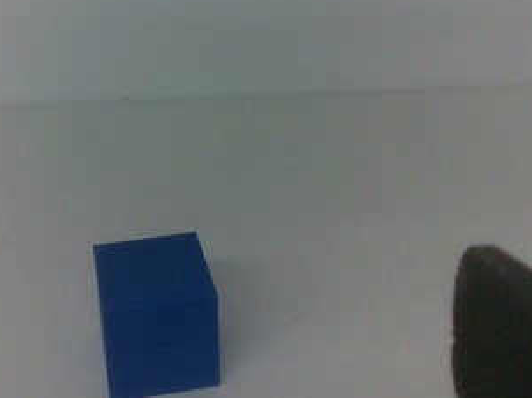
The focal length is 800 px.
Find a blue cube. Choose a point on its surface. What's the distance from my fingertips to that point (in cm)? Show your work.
Where the fingertips would meet: pixel (210, 315), depth ≈ 11.9 cm
Blue cube: pixel (152, 272), depth ≈ 34.6 cm
Forward = object depth - fingertip depth = 34.6 - 11.9 = 22.7 cm
Right of the fingertips ≈ -1.8 cm
Down from the fingertips ≈ 4.0 cm
Distance = sqrt(forward^2 + right^2 + down^2) = sqrt(22.7^2 + (-1.8)^2 + 4.0^2) = 23.1 cm
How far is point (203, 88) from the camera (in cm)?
63.4
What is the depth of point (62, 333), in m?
0.39
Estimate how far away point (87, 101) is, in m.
0.64
